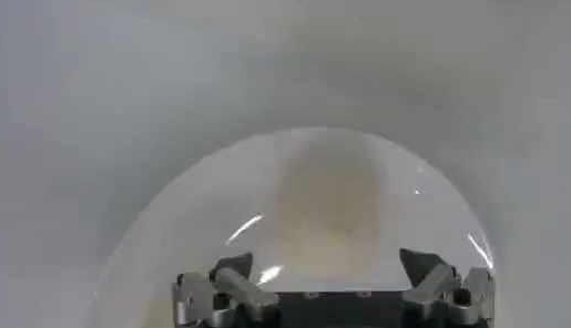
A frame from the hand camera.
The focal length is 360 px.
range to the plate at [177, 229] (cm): 25
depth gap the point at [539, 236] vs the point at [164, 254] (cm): 6
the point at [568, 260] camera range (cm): 31
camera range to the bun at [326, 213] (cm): 27
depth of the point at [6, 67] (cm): 25
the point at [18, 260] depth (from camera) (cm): 24
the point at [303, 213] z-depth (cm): 27
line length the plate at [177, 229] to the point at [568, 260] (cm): 35
